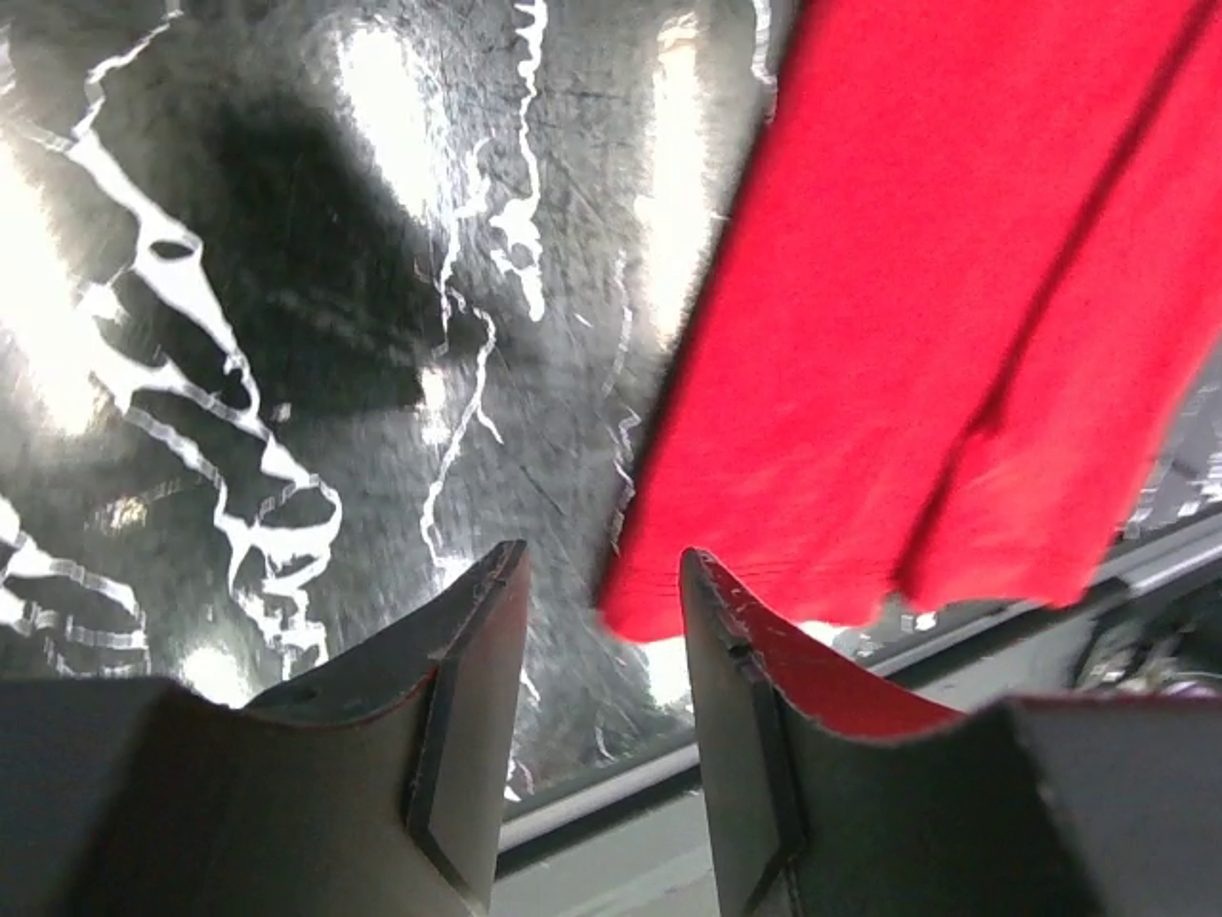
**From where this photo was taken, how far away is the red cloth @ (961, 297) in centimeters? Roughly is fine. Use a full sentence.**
From where the picture was taken, the red cloth @ (961, 297) is about 23 centimetres away.

